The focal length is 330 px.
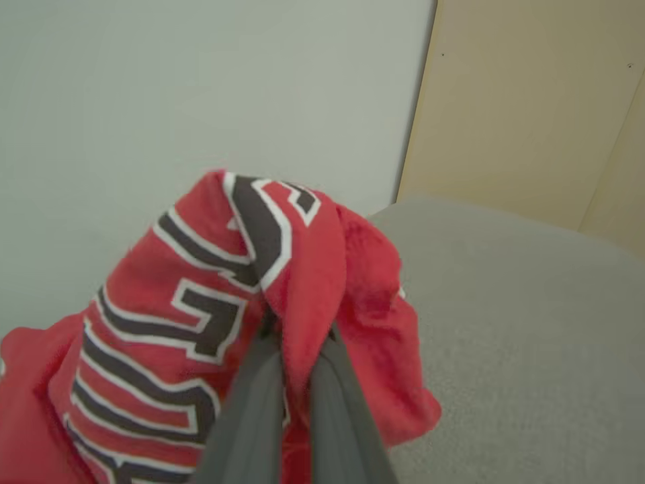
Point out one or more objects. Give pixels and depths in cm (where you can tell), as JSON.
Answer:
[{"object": "beige panel", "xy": [545, 101], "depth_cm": 81.1}, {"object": "seat", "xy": [512, 323], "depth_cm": 28.2}, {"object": "clothing", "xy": [196, 302]}]

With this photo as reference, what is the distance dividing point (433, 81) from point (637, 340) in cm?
81.3

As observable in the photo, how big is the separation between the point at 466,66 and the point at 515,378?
2.790 ft

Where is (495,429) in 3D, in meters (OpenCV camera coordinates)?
(0.100, 0.109, 0.185)

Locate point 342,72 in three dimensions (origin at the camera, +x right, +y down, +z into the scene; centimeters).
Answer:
(4.1, -35.0, 70.9)

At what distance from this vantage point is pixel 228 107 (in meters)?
0.526

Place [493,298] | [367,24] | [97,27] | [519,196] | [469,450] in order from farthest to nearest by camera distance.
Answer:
1. [519,196]
2. [367,24]
3. [97,27]
4. [493,298]
5. [469,450]

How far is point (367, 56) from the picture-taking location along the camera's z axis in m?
0.756

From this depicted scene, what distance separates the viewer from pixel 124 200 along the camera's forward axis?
1.451 feet

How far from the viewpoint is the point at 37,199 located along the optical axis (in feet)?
1.190

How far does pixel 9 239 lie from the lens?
0.351m

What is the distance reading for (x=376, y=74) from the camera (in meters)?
0.801

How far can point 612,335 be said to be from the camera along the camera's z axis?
27.5 cm

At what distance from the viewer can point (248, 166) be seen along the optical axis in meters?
0.589

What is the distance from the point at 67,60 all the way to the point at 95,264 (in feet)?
0.812

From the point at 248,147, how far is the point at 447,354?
0.472 meters

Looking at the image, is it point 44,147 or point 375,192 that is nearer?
point 44,147

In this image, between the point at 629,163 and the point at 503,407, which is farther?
the point at 629,163
